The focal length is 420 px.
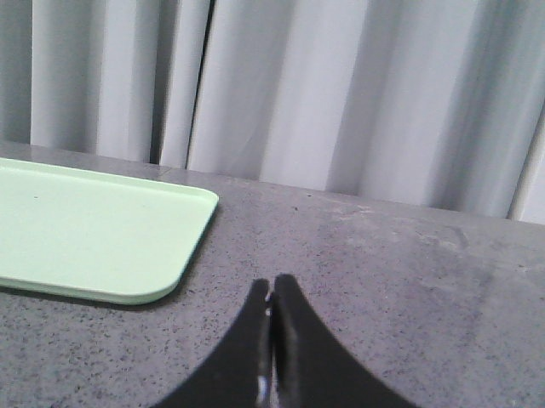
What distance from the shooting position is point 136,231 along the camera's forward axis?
0.42 meters

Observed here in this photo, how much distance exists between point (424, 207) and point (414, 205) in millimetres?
16

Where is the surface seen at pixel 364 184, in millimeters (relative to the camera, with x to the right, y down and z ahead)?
(155, -17, 690)

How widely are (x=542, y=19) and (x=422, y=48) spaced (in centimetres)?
16.4

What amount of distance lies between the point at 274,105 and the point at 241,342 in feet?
1.96

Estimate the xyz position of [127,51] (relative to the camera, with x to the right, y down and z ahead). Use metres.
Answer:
(-0.215, -0.216, 0.638)

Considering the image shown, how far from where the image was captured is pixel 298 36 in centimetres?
61.9

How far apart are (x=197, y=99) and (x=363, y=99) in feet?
0.85

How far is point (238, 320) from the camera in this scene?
0.09 m

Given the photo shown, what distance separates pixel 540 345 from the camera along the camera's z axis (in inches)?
13.18

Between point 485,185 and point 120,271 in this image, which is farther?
point 485,185

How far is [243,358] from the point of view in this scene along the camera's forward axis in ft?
0.24

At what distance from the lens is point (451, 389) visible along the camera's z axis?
0.887 ft

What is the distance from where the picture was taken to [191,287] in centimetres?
34.0

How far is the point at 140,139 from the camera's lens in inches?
27.30

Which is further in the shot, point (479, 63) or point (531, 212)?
point (531, 212)

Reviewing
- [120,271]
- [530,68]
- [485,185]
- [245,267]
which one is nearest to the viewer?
[120,271]

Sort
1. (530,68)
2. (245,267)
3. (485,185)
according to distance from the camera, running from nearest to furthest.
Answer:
(245,267), (530,68), (485,185)

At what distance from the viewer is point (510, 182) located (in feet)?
2.19

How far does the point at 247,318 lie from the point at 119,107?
644 millimetres

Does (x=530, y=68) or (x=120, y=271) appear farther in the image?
(x=530, y=68)

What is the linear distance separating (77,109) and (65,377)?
1.785 feet

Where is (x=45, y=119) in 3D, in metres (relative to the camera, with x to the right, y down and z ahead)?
(-0.363, -0.121, 0.684)
